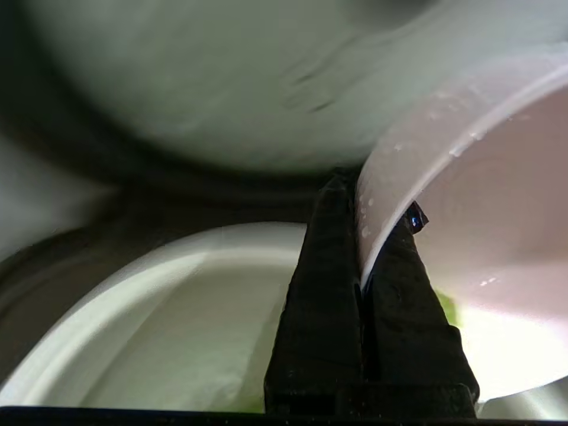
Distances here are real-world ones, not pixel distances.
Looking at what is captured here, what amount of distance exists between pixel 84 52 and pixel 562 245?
201 millimetres

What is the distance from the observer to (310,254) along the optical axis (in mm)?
100

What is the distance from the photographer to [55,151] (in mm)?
178

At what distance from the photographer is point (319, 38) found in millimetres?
150

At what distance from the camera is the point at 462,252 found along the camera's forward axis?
16.4 centimetres

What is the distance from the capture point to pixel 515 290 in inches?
6.42

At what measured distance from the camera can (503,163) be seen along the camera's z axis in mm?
144

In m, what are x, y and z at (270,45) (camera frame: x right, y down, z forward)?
(-0.005, -0.064, 0.149)

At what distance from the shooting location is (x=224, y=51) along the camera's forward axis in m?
0.148

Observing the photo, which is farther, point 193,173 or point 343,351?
point 193,173

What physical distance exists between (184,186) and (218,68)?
0.076 m

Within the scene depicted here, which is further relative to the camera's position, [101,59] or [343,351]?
[101,59]

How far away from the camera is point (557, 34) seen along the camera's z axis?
15.8 centimetres

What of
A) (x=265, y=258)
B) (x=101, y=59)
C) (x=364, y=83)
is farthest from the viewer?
(x=265, y=258)

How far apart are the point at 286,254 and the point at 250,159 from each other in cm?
6.0

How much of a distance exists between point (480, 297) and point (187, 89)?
0.509 ft

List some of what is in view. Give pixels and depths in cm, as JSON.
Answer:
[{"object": "pale pink wall", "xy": [529, 194], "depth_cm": 15.0}]

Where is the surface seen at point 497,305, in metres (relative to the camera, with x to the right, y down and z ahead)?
(0.096, 0.042, 0.165)
